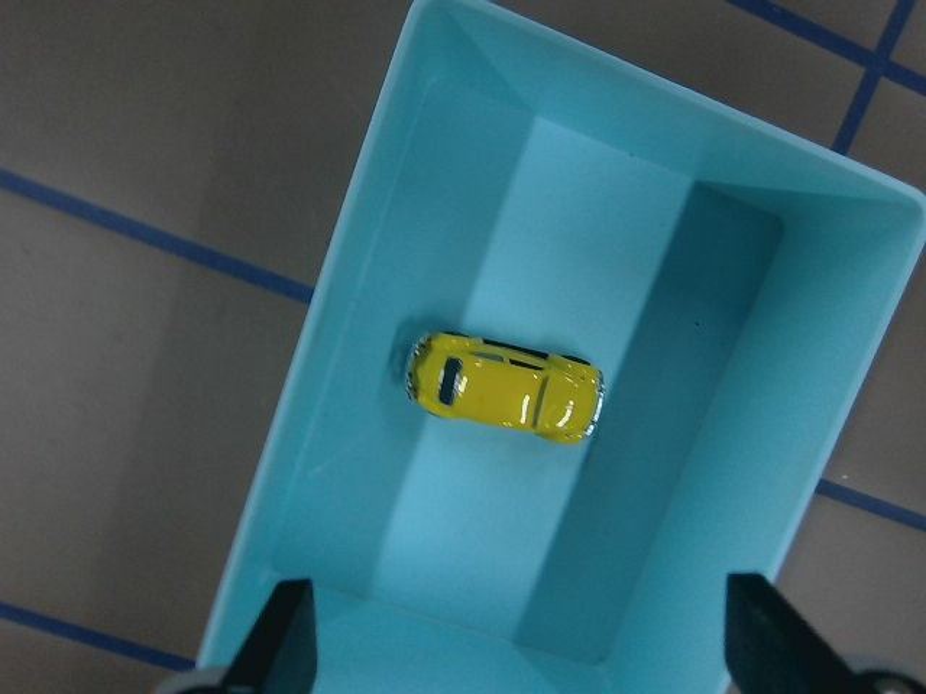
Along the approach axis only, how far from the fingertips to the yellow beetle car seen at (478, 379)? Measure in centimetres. about 19.9 centimeters
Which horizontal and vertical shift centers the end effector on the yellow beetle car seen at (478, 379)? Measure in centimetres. 0.6 centimeters to the left, then 2.3 centimeters up
